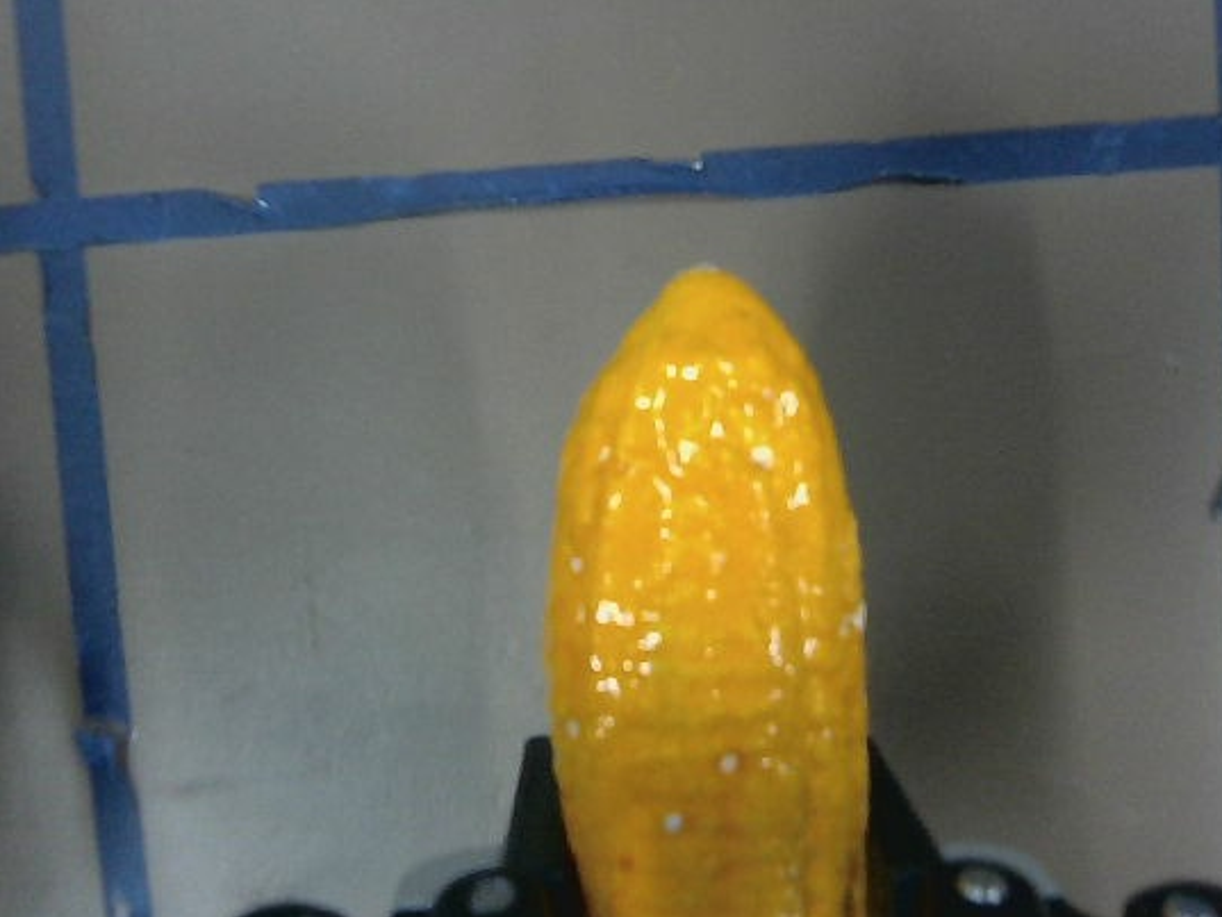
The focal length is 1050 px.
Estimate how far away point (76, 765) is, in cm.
21.9
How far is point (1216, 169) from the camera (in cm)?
20.3
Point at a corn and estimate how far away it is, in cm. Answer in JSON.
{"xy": [708, 624], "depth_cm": 13.5}
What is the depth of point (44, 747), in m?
0.22
